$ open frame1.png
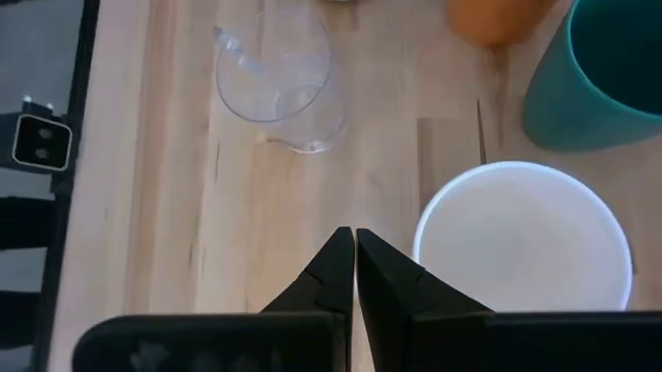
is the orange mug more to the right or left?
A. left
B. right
B
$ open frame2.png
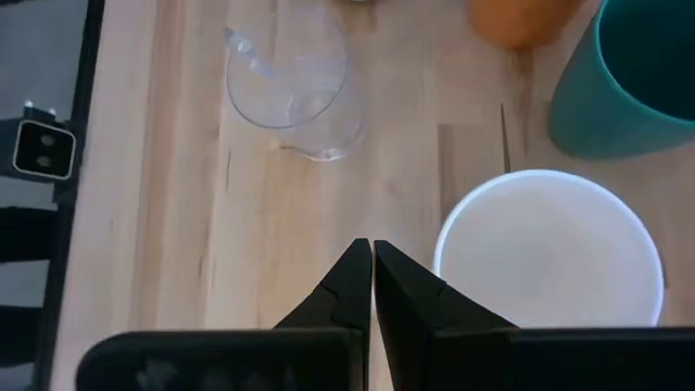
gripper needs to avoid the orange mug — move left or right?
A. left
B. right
A
